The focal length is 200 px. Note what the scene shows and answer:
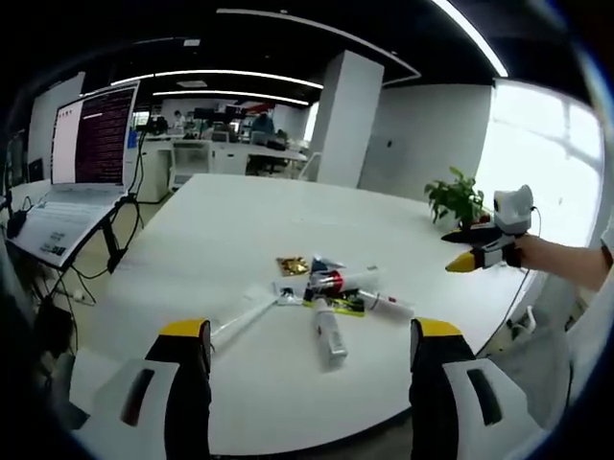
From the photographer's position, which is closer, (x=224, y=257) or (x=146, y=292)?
(x=146, y=292)

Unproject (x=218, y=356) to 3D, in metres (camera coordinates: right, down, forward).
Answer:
(-0.126, 0.171, 0.216)

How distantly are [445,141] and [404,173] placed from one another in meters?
0.922

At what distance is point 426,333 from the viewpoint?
0.087 m

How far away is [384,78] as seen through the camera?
3036mm

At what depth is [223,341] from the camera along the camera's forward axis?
22.7cm

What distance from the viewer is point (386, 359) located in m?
0.258

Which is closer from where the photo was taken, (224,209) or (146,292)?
(146,292)

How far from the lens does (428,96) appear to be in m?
2.351

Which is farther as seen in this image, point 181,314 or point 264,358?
point 181,314

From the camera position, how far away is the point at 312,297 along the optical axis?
1.161 ft

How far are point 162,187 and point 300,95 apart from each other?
15.260 ft

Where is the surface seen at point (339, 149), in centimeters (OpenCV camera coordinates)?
(41.1, -120.5, 284.6)

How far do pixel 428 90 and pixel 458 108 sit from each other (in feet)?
2.363

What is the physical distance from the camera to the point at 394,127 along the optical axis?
10.198 ft

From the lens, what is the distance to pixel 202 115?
399.2 centimetres

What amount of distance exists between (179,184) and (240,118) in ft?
11.457
